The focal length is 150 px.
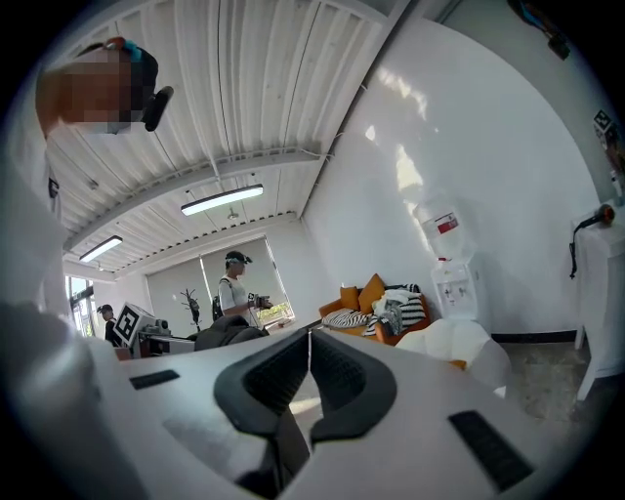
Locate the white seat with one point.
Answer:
(462, 341)

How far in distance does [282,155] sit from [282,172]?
1.327ft

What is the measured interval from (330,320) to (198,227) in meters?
3.14

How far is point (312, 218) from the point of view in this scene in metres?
3.31

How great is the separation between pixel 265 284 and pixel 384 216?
2.85m

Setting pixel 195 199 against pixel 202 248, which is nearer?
pixel 195 199

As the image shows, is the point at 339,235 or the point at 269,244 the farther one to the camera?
the point at 269,244

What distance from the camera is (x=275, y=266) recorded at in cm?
338.8

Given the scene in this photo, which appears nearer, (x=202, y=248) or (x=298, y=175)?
(x=298, y=175)

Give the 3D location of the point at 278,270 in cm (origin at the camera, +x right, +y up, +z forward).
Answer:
(-78.1, -33.6, 338.2)

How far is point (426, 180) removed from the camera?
0.97 m

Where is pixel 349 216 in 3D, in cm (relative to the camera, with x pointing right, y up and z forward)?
(54.5, 58.4, 211.5)

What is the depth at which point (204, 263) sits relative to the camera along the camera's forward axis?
3080 millimetres

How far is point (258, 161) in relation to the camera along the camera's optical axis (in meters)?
1.72

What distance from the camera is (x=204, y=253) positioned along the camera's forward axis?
3077 mm

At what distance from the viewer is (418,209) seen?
911 mm

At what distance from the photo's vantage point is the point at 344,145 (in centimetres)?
168.0

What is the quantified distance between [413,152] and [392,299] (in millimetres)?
1360
